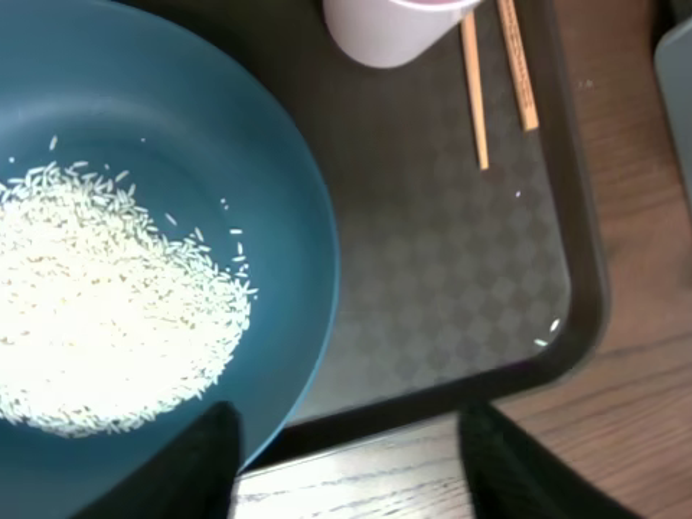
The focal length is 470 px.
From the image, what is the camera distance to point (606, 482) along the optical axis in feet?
0.874

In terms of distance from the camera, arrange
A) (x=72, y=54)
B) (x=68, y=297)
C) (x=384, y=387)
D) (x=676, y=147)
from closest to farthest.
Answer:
(x=72, y=54) < (x=68, y=297) < (x=384, y=387) < (x=676, y=147)

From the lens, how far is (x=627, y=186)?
26.3 cm

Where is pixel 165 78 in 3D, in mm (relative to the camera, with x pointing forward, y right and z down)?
(207, -80, -80)

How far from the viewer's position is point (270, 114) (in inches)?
7.94

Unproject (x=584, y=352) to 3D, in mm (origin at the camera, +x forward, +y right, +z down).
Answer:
(247, 126, 49)

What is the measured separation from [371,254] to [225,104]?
0.100 meters

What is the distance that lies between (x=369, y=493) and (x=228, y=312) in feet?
0.400

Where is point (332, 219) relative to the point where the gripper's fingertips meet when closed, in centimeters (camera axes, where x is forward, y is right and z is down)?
(10.5, -0.5, -5.1)

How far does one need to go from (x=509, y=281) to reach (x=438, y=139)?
0.085 meters

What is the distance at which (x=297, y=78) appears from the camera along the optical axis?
0.235 metres

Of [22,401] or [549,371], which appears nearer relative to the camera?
[22,401]

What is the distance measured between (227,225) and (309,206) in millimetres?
48

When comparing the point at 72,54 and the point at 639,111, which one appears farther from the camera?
the point at 639,111

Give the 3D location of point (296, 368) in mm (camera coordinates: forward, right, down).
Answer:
(205, -22, 48)

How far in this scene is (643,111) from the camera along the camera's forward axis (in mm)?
263

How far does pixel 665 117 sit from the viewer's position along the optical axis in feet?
0.868

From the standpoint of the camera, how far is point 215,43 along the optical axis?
228 mm

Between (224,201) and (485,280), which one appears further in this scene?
(485,280)

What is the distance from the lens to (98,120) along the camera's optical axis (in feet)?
0.703

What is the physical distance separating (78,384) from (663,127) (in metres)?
0.338

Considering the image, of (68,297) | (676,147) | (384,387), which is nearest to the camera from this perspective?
(68,297)

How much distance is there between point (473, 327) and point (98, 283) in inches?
7.43

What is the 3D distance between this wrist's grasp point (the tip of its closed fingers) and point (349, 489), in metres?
0.173

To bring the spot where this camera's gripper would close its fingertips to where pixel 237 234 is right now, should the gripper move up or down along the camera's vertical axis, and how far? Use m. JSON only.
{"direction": "up", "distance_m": 0.046}

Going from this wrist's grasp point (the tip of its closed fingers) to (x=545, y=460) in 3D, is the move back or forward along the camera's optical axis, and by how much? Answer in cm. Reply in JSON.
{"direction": "back", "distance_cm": 2.9}

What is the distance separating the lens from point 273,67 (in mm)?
233
